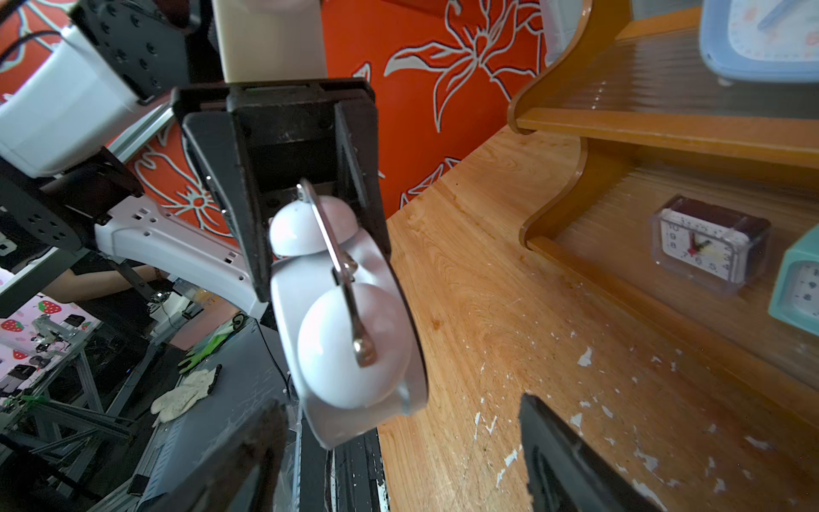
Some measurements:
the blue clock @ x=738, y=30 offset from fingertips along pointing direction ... 130mm
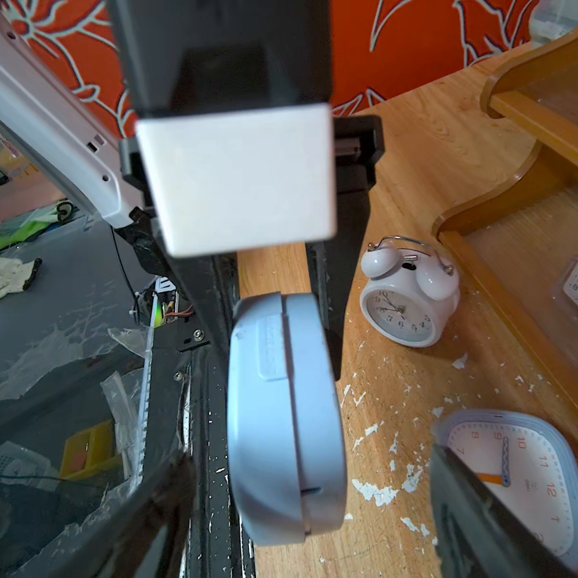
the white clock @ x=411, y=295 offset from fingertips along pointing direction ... 182mm
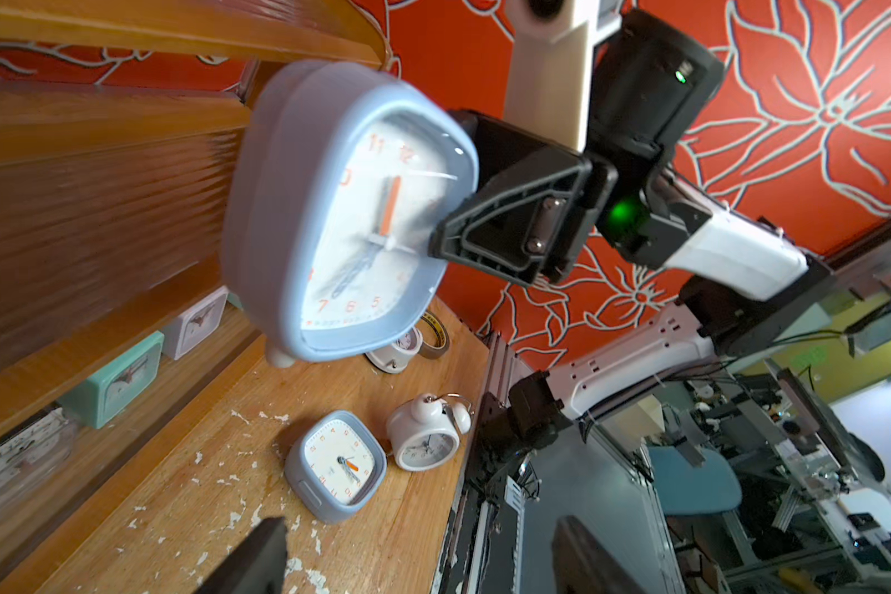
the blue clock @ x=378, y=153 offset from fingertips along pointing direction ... 79mm
